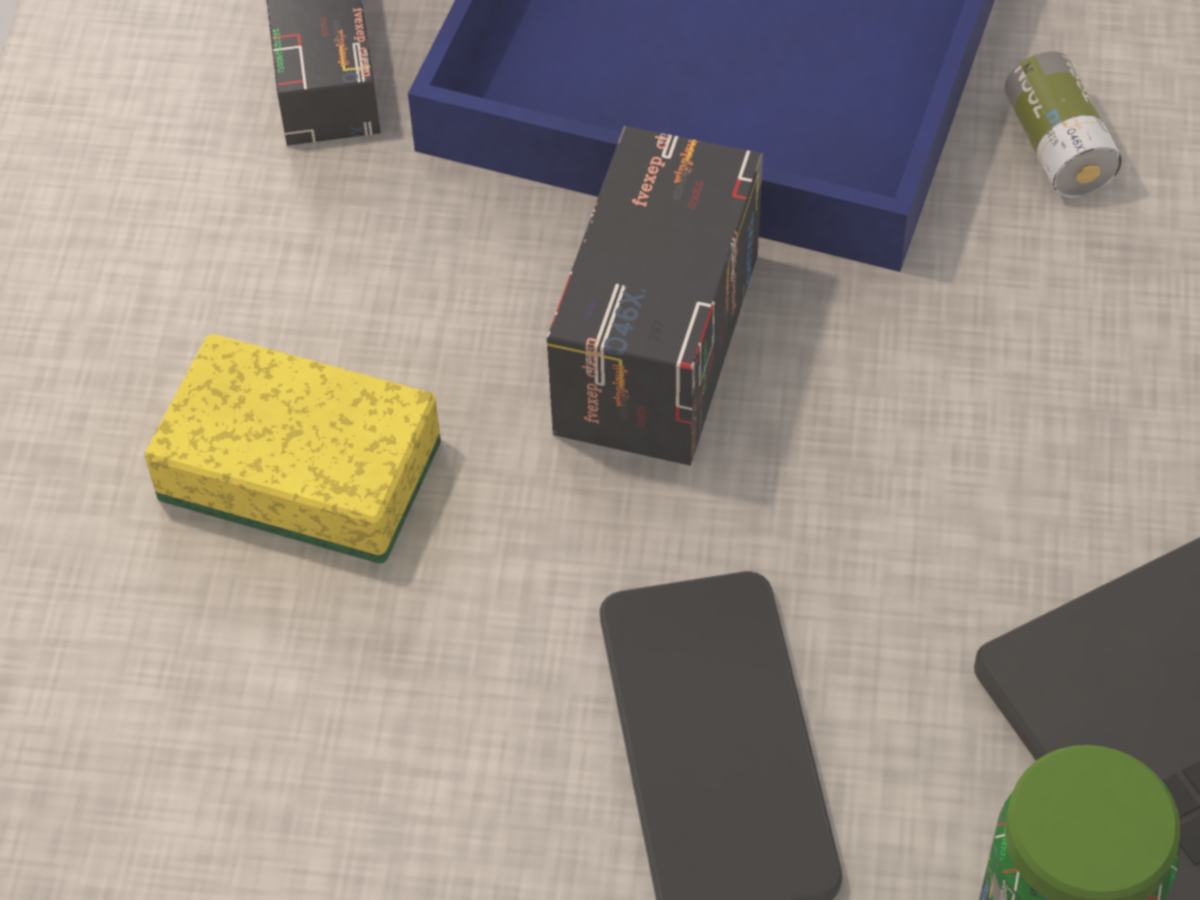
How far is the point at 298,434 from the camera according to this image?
3.510 feet

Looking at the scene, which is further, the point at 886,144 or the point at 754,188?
the point at 886,144

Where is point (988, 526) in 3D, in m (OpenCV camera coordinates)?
(0.162, 0.032, 1.078)

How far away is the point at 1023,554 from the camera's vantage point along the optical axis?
1070 millimetres

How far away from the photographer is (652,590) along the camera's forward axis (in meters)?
1.054

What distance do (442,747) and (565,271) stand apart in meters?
0.244

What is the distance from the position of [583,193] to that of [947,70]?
174mm

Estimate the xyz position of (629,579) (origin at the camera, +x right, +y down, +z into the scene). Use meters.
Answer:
(0.012, 0.053, 1.067)

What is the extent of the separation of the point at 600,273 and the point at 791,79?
202mm

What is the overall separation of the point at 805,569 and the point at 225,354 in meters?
0.260

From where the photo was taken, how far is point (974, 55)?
122.2cm

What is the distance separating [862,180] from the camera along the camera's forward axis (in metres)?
1.181

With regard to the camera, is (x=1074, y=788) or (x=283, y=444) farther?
(x=283, y=444)

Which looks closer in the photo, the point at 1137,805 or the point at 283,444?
the point at 1137,805

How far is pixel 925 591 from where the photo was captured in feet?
3.480

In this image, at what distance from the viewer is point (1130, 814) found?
0.879 m

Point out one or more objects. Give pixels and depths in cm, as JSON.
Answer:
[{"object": "phone", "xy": [718, 742], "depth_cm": 101.4}, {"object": "battery", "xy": [1062, 124], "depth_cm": 116.0}]

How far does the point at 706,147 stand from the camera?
3.625 feet
